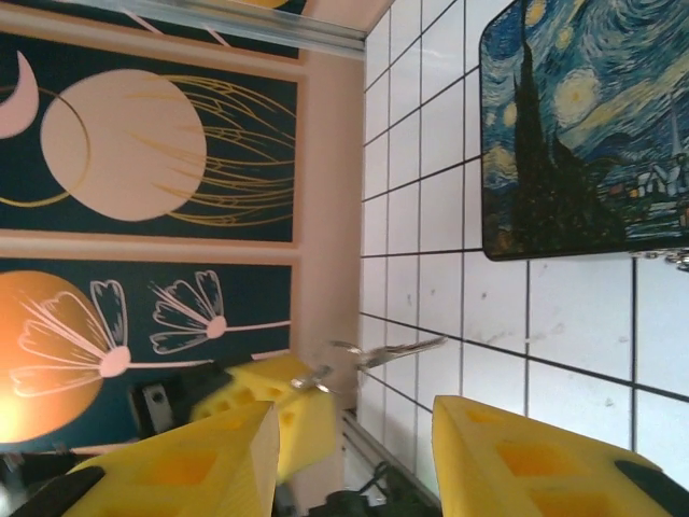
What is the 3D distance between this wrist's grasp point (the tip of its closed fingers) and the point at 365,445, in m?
0.67

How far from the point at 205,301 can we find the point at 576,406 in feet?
1.97

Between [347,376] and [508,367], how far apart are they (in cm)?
46.6

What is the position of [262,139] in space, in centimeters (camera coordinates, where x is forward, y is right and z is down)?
(78.5, -15.2, -22.8)

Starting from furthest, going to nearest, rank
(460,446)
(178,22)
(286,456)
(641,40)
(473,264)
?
(178,22), (473,264), (641,40), (286,456), (460,446)

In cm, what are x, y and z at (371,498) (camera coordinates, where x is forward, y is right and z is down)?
(63.0, 4.1, 35.1)

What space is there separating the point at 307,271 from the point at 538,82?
0.59 m

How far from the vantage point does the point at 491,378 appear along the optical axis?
42.9 cm

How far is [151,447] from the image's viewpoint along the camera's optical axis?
2.76 inches

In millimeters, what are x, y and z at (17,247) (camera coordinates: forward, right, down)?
(660, -512, -25)

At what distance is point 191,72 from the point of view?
0.74 meters

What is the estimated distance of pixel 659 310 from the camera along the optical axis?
275 mm

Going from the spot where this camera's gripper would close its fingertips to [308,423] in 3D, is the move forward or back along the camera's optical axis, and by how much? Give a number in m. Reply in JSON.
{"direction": "forward", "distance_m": 0.077}

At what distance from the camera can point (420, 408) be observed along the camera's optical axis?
0.56 m

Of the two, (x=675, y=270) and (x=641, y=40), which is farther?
(x=675, y=270)

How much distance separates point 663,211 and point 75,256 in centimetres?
76.3

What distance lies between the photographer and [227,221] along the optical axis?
0.76 metres

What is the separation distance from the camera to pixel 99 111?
699 millimetres

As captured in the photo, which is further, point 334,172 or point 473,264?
point 334,172

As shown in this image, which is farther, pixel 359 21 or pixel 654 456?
pixel 359 21

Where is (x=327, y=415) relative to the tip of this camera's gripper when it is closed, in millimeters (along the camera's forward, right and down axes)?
(84, -9, 29)

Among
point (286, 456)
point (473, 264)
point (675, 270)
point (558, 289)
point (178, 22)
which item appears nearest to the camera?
point (286, 456)

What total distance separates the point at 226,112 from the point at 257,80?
87mm

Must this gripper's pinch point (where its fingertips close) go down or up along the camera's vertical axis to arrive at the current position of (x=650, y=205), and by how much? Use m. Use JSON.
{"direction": "up", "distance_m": 0.062}

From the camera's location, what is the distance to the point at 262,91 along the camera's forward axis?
786 mm

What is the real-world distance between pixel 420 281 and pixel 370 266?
170 mm

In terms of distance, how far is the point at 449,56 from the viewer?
513 mm
